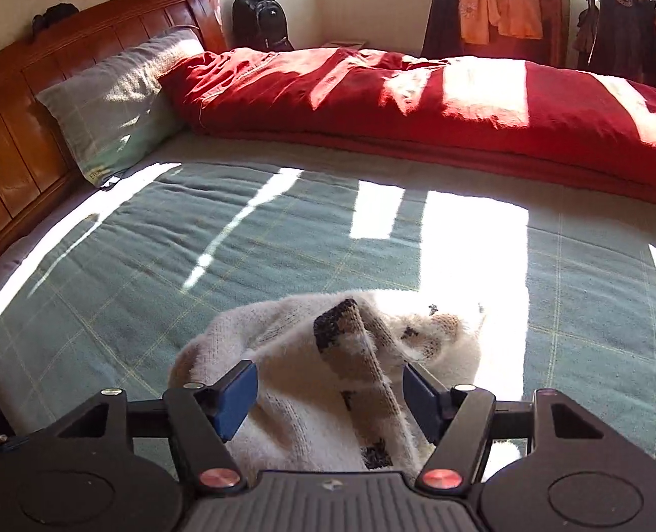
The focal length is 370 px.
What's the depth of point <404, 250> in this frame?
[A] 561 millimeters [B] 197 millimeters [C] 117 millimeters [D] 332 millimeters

A

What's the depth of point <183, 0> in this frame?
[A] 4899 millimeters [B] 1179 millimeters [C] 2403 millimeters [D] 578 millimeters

B

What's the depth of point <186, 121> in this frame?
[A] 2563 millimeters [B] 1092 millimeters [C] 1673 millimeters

B

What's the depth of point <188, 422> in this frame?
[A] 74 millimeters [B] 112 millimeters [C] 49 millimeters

A

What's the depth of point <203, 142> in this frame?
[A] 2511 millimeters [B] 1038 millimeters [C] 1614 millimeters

B

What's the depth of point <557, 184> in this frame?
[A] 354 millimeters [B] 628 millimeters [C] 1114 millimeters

B

